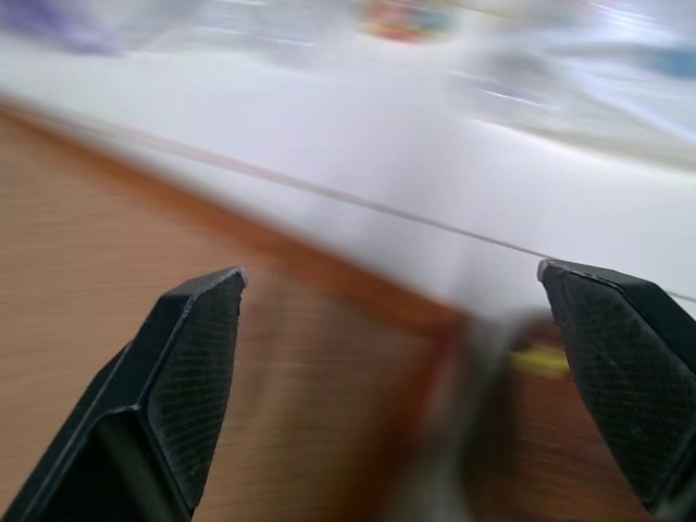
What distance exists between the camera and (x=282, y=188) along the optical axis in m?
0.218

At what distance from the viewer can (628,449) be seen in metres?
0.072

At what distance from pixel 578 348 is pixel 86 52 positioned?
36.4 cm

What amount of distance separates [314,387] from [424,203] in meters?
0.107

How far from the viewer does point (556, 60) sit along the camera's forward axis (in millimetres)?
230

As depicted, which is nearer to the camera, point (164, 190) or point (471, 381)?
point (471, 381)

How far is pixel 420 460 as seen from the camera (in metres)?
0.135

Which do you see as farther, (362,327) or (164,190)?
(164,190)

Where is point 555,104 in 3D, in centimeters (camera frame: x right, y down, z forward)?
(11.6, -8.5, 23.0)

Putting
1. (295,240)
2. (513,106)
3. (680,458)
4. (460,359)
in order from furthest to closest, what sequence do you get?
(513,106), (295,240), (460,359), (680,458)

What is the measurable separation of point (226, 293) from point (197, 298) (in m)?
0.017

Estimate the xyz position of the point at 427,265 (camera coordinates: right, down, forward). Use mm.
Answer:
(37, 2, 186)

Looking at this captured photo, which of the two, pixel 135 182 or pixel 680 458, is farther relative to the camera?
pixel 135 182

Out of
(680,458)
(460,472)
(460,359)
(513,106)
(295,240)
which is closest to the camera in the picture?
(680,458)

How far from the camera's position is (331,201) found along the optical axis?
21.3cm

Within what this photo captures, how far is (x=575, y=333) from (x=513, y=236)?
116mm

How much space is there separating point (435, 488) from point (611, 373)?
76mm

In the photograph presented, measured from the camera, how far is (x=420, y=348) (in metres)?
0.159

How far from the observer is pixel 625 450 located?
73mm

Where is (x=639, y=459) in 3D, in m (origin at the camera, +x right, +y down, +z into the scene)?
(0.049, 0.032, 0.069)

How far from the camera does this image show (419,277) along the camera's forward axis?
0.181m

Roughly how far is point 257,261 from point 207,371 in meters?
0.109

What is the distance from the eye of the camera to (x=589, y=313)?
8.2 cm
